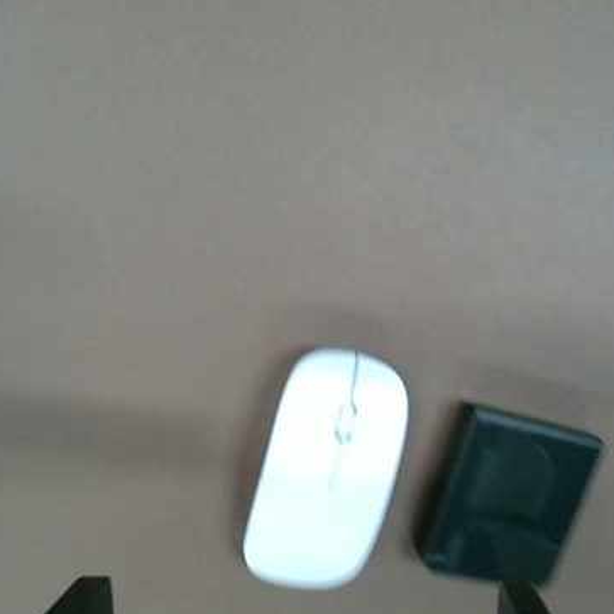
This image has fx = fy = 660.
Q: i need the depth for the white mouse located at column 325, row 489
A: 28.2 centimeters.
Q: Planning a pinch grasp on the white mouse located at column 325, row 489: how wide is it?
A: 5.7 centimeters.
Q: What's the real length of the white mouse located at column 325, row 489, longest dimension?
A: 11.2 centimeters.
